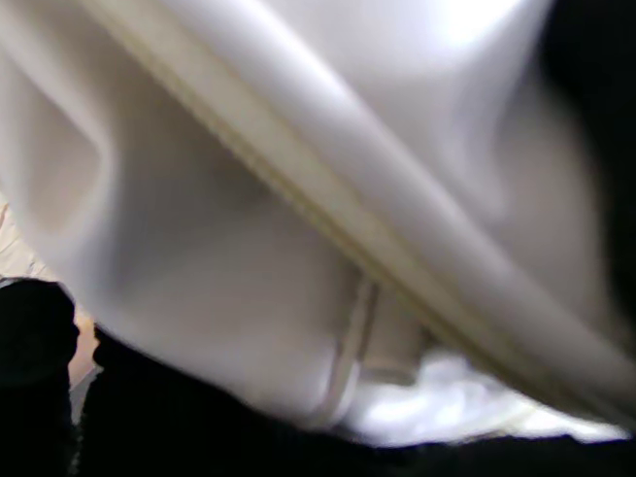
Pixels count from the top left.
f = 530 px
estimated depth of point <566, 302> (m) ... 0.065
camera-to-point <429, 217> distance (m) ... 0.060
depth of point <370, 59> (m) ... 0.058
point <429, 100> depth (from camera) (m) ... 0.061
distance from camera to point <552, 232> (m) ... 0.064
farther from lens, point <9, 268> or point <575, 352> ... point <9, 268>
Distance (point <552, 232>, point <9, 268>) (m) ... 0.207
